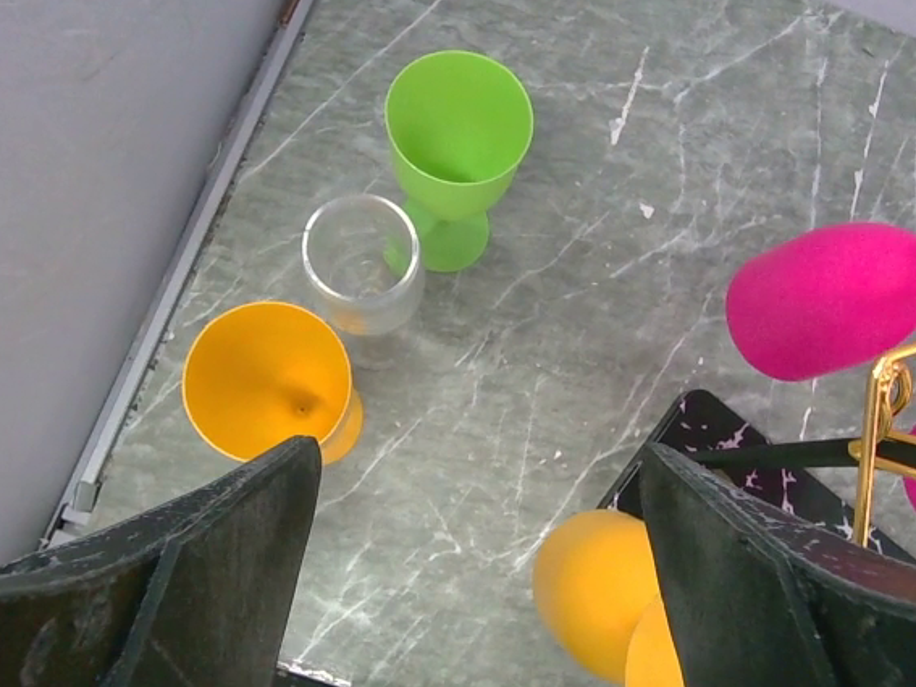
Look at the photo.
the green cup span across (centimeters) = 7.8
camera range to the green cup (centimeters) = 39.2
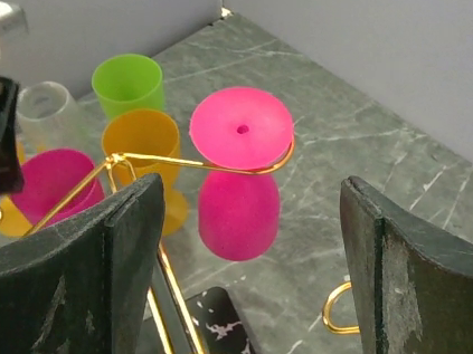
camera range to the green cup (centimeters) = 57.3
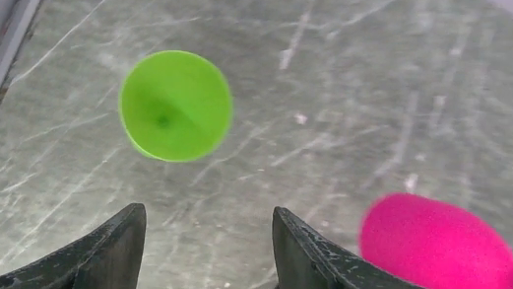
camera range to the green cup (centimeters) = 33.2
